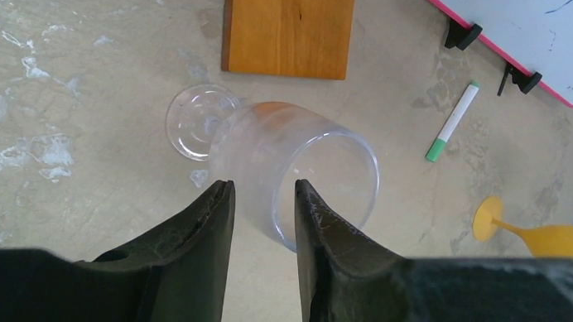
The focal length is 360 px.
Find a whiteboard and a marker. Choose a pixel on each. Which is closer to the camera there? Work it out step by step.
Whiteboard: at (549, 13), depth ≈ 39.1 cm
Marker: at (459, 111), depth ≈ 45.9 cm
Depths: 39.1 < 45.9
Closer to the camera: whiteboard
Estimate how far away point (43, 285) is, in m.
0.03
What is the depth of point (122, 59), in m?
0.27
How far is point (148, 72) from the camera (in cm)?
27.7
